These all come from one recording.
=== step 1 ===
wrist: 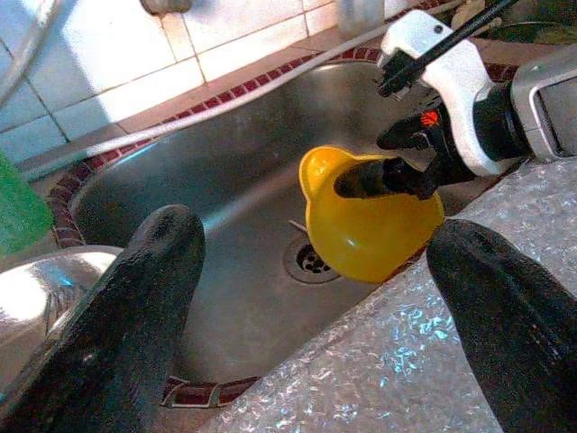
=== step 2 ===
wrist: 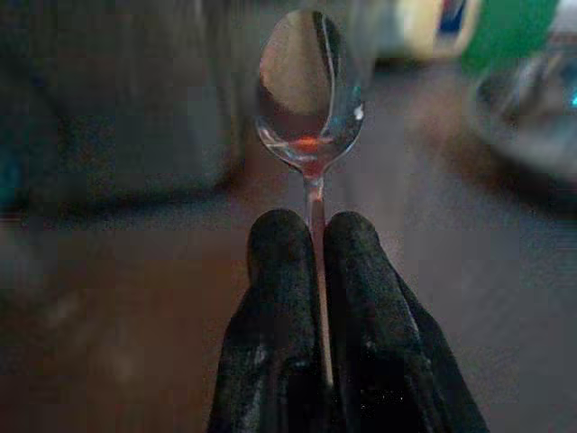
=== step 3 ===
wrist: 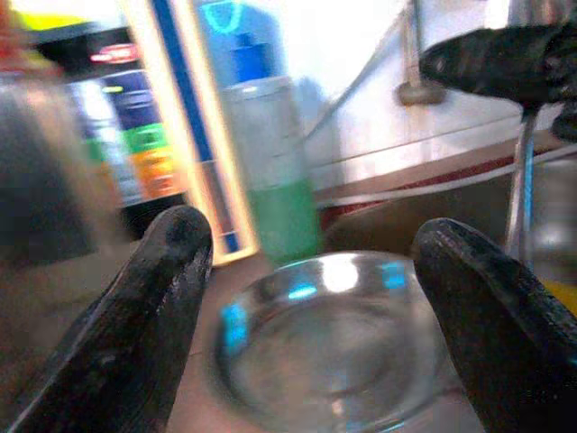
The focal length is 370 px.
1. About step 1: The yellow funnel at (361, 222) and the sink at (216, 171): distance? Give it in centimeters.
approx. 22.6 cm
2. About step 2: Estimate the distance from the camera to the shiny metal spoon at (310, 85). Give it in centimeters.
approx. 12.5 cm
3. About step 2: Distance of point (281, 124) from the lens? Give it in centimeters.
approx. 12.8 cm
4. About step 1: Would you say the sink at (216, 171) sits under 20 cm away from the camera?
no
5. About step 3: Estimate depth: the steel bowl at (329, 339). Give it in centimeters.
approx. 25.5 cm
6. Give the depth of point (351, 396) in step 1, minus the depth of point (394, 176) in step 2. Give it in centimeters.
-6.0 cm
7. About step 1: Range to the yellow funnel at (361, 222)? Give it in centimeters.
approx. 31.7 cm
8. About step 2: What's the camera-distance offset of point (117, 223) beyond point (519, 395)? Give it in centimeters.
approx. 6.5 cm
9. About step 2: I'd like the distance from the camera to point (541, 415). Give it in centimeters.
approx. 10.9 cm
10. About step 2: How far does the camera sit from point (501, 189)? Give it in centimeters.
approx. 18.4 cm
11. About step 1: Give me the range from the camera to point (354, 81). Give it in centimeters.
approx. 50.1 cm
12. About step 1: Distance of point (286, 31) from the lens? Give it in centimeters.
approx. 56.0 cm
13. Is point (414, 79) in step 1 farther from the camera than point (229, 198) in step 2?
yes
